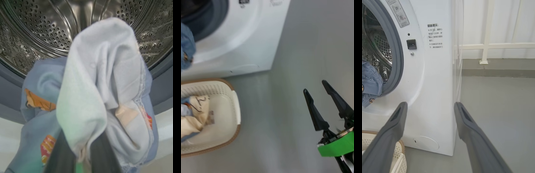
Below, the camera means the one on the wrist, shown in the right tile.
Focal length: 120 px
**Question:** In this picture, how far from the camera is the round filter cover @ (426,143)? Report lengths in centimetres. Reply in plain English.
**Answer:** Maybe 43.6 centimeters.

**Question:** Check whether the distance from the camera to the surface at (463,76) is below 60 centimeters. Yes or no?
**Answer:** No.

**Question:** What's the spatial distance between the surface at (463,76) and the round filter cover @ (426,143)? Report lengths in centimetres. Reply in plain English.
**Answer:** About 72.7 centimeters, straight-line.

